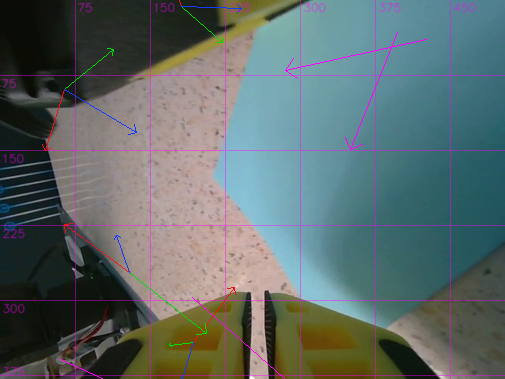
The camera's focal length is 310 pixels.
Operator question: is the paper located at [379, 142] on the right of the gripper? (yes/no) Yes.
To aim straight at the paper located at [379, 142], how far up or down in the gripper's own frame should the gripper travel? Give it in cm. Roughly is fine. 5 up
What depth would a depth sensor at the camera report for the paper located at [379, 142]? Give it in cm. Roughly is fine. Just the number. 8
